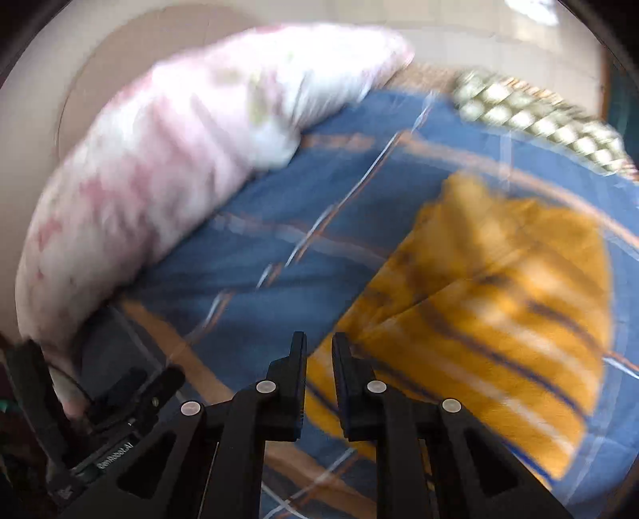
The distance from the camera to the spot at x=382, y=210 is 0.258 meters.
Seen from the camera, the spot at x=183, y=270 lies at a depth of 0.277 meters.
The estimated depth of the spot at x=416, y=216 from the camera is 0.242 meters.
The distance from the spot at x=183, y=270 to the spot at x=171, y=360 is 0.115 meters.
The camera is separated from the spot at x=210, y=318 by 0.229 meters.
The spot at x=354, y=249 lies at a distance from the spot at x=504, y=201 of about 0.201 meters.
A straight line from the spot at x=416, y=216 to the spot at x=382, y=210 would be 0.039 meters long.
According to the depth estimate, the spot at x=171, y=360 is 0.213 meters from the camera.
